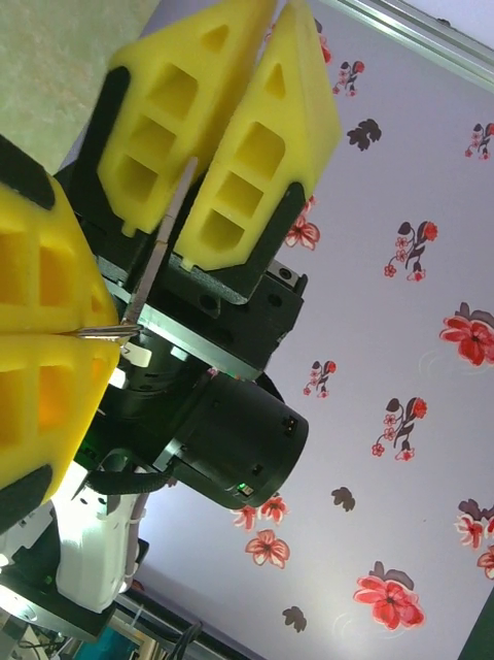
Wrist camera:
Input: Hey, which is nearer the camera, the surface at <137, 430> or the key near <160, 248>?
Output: key near <160, 248>
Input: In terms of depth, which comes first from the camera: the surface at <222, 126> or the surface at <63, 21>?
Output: surface at <222, 126>
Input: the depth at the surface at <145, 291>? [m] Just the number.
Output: 0.116
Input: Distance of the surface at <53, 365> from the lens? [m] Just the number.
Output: 0.067
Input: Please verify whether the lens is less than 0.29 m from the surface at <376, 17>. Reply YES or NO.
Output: NO
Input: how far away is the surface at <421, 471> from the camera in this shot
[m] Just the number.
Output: 0.660
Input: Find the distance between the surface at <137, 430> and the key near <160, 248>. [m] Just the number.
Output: 0.141
